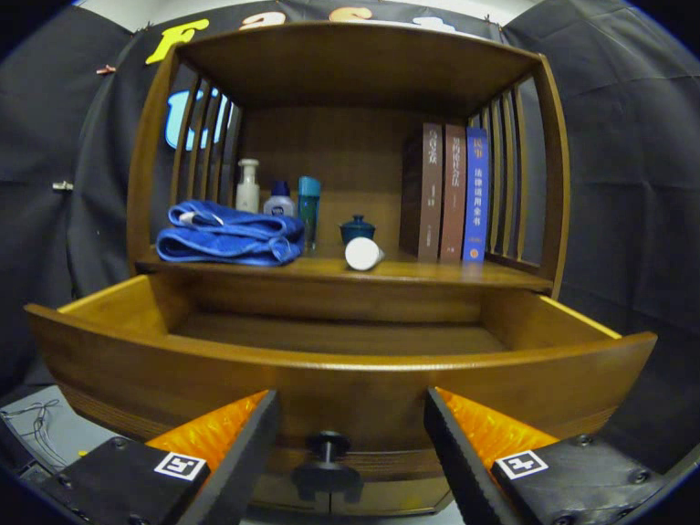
Along the viewing axis, the small blue lidded cup at x=357, y=227 lies beyond the countertop at x=422, y=272 by 7.3 in.
In this image, the depth of the point at x=392, y=309 is roughly 17.5 in.
The actual distance between the countertop at x=422, y=272 and the small blue-capped bottle at x=279, y=200 is close to 12.6 in.
